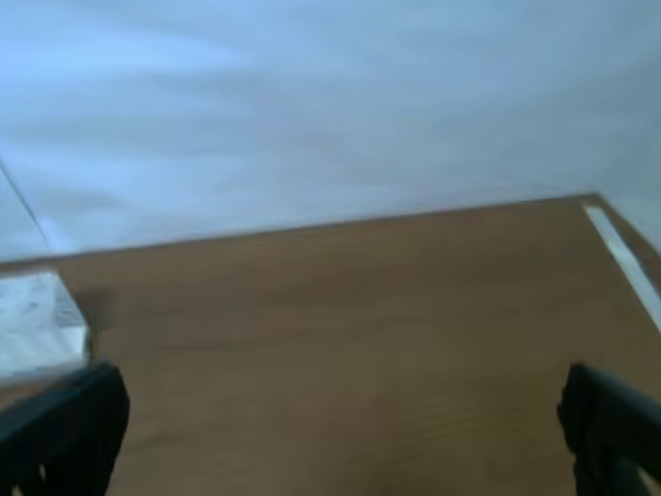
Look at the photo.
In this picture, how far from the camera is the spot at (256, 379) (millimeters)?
447 mm
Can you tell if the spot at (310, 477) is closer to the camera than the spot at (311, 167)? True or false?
true
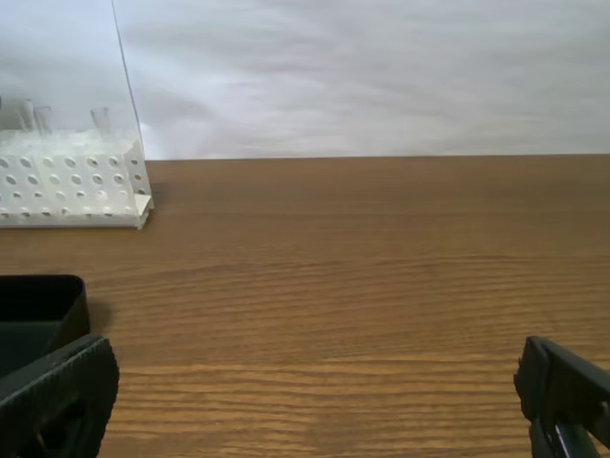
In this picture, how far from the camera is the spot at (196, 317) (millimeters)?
345 mm
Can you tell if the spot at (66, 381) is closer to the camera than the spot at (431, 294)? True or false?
true
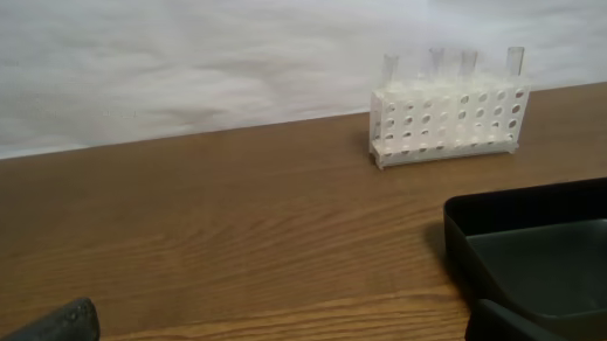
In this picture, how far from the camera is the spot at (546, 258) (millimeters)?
330 mm
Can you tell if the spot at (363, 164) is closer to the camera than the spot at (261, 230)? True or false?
false
